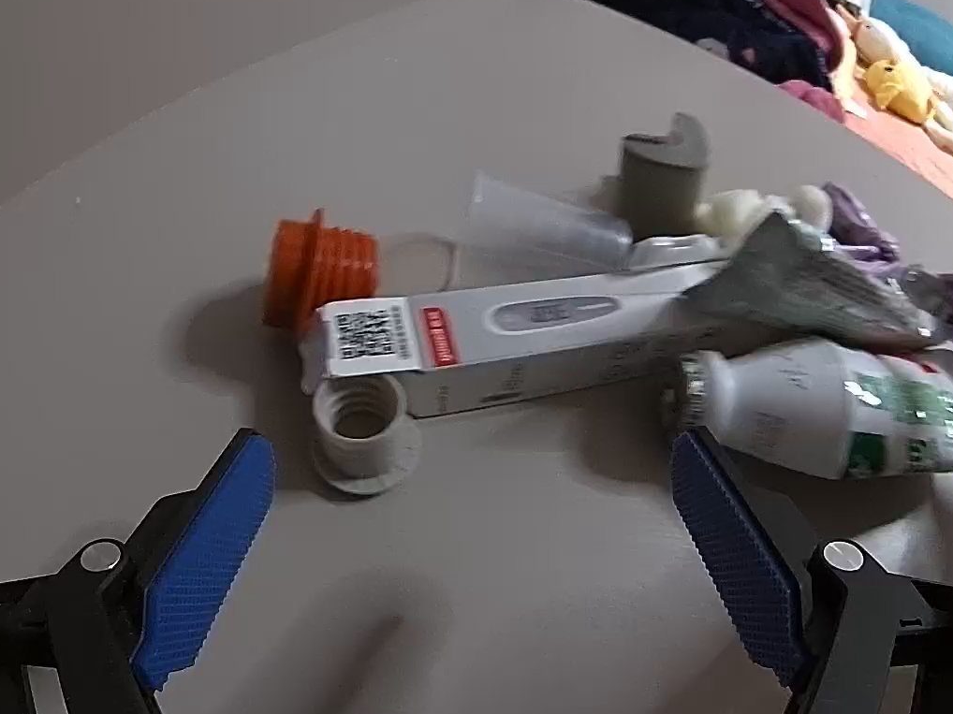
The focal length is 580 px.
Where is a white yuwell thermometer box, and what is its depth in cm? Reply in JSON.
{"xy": [460, 350], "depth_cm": 16.3}
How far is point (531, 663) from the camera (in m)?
0.13
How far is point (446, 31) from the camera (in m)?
0.36
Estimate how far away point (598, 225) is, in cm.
20.1
